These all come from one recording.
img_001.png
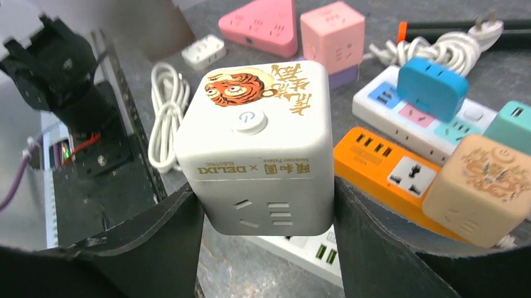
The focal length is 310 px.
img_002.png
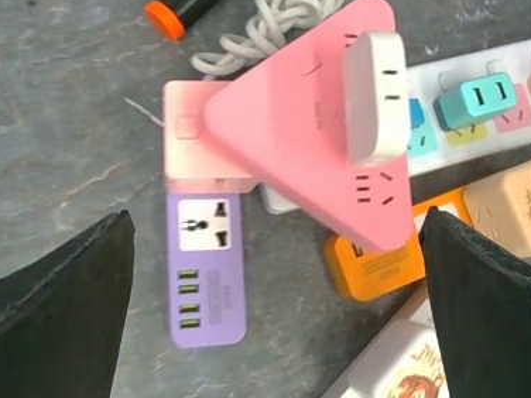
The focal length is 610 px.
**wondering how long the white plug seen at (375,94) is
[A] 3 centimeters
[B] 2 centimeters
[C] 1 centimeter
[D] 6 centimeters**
[D]

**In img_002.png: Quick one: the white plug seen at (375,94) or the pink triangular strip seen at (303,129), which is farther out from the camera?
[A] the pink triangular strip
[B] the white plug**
[A]

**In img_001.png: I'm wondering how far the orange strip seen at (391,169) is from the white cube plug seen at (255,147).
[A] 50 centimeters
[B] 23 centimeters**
[B]

